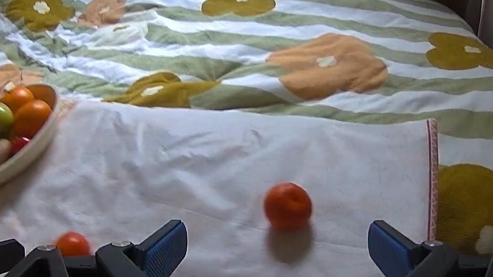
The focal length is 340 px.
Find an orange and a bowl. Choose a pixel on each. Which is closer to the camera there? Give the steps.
Orange: pixel (287, 202), depth: about 26.2 cm
Bowl: pixel (22, 165), depth: about 32.0 cm
Compare the depths: 26.2 < 32.0
Closer to the camera: orange
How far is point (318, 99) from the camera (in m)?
0.721
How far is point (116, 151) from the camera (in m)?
0.346
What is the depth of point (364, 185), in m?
0.297
